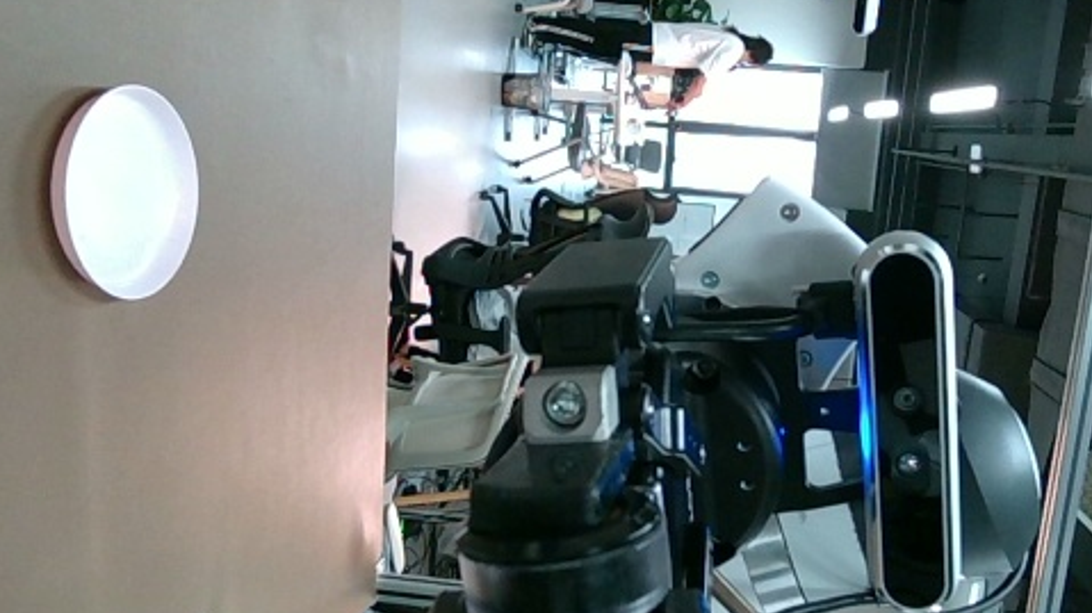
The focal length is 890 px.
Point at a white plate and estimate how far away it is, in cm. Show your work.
Pixel: (126, 176)
Edge pixels: (124, 87), (124, 297)
Size in the image = 297 - 87 = 210 px
Actual size ≈ 18.0 cm
Distance from the camera = focal length · actual size / size in the image = 890 · 18.0 / 210 = 76.3 cm
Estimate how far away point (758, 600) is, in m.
0.36
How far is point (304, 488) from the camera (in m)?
1.22
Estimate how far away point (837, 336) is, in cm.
26.8
